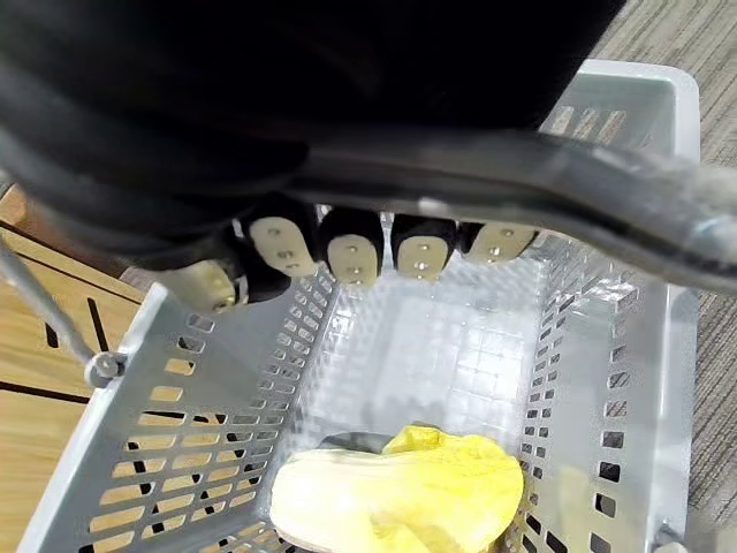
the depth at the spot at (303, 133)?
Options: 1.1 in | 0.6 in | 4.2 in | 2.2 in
2.2 in
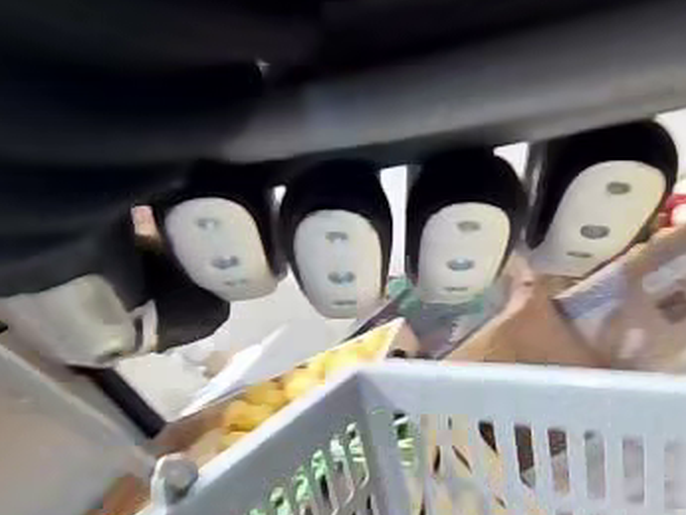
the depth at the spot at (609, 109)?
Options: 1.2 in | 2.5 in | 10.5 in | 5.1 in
2.5 in
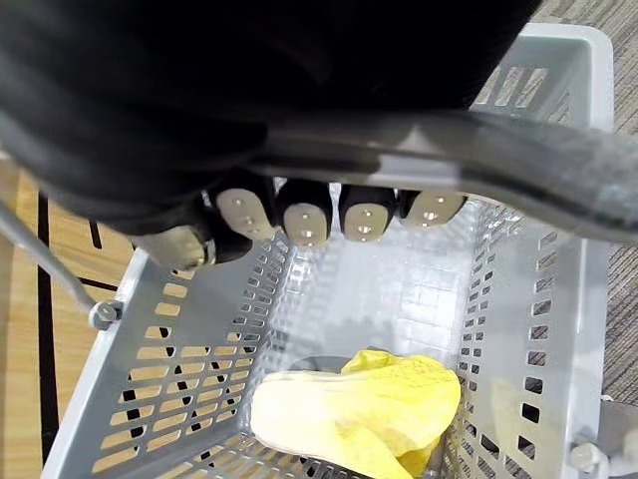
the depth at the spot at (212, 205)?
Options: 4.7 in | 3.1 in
3.1 in
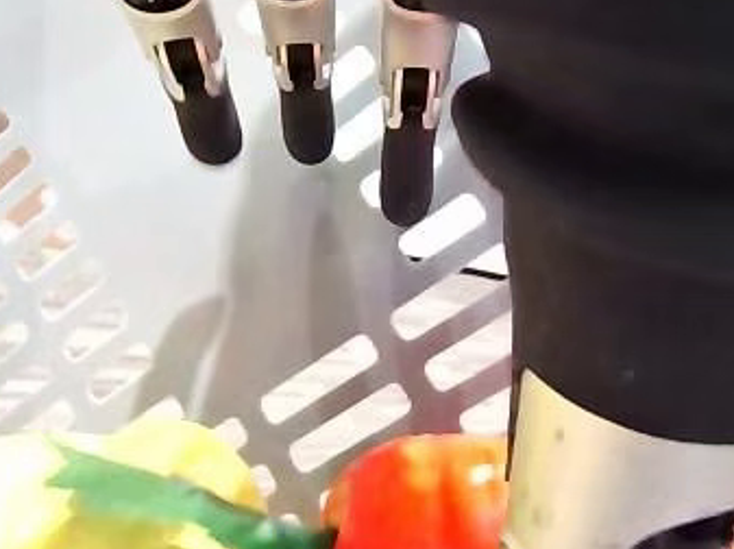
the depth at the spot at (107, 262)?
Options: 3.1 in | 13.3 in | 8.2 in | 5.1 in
8.2 in
